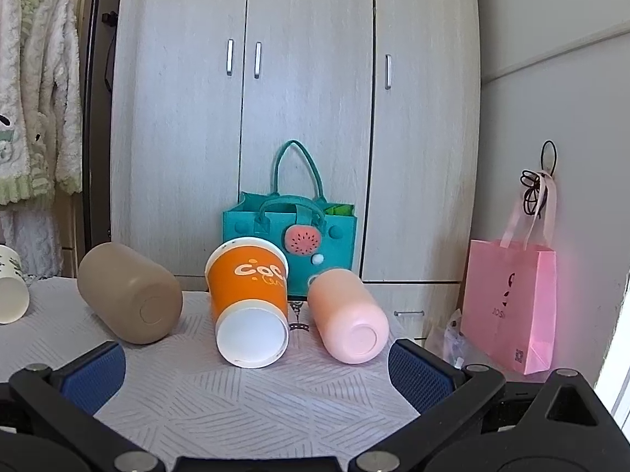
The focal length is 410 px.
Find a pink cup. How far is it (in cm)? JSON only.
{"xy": [347, 314], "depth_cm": 33.5}
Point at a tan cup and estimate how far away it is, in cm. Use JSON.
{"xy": [133, 292], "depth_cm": 33.4}
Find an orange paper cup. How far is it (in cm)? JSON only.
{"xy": [251, 301], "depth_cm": 32.7}
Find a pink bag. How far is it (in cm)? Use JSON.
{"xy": [512, 303], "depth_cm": 76.8}
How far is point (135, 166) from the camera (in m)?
1.049
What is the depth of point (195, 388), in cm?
29.8
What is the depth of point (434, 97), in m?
1.024
